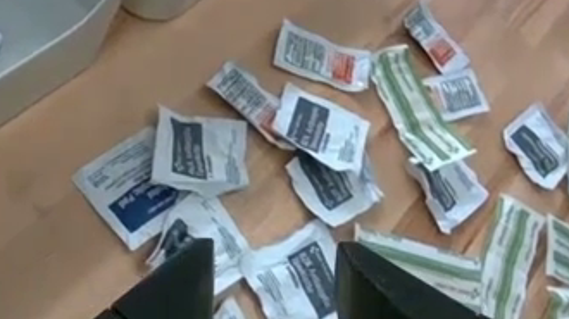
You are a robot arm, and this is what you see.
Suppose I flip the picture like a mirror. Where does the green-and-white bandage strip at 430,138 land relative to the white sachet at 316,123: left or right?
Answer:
Left.
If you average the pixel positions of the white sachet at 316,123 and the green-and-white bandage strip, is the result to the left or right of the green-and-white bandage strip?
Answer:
Left.
